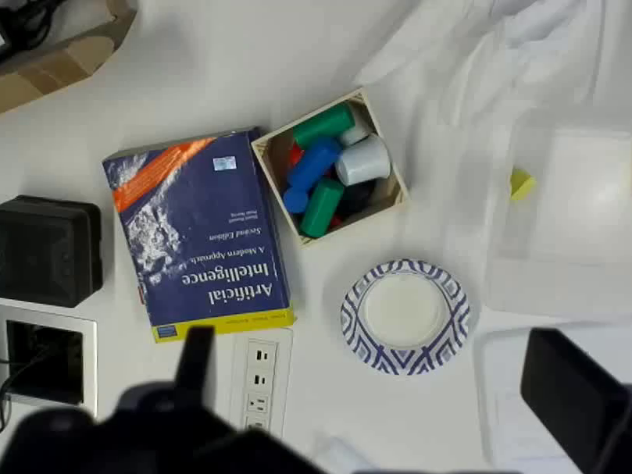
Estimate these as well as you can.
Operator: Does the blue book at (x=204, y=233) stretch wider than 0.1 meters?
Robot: yes
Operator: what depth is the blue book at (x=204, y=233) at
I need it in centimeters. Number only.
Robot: 68.0
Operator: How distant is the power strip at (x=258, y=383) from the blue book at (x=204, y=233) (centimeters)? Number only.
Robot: 23.3
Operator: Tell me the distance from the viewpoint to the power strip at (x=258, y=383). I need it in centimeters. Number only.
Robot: 78.7
